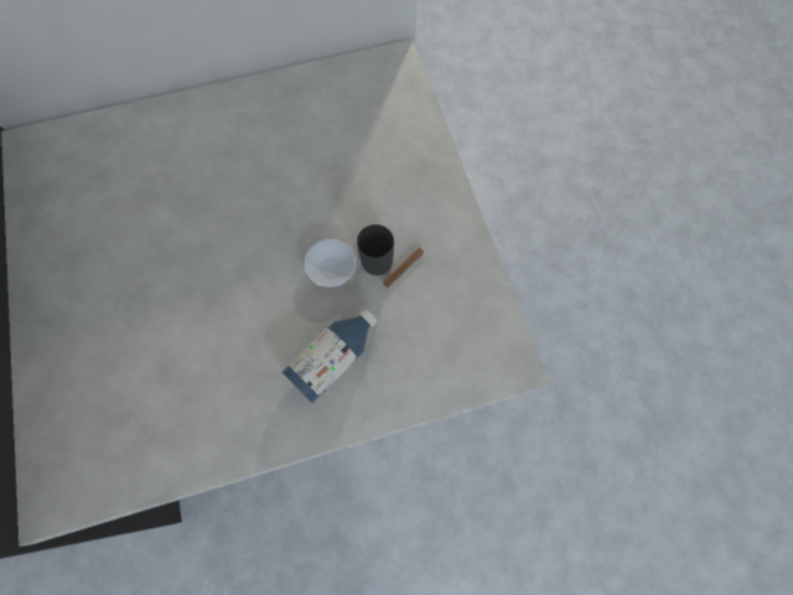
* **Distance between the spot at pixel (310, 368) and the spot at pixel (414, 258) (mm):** 270 mm
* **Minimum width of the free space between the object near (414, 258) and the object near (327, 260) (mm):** 53 mm
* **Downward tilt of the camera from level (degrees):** 70 deg
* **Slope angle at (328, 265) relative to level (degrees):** 1 deg
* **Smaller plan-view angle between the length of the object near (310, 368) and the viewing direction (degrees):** 43 deg
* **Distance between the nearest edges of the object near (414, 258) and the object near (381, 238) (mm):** 10 mm
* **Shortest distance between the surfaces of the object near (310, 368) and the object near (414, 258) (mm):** 65 mm
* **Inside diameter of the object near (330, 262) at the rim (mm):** 84 mm
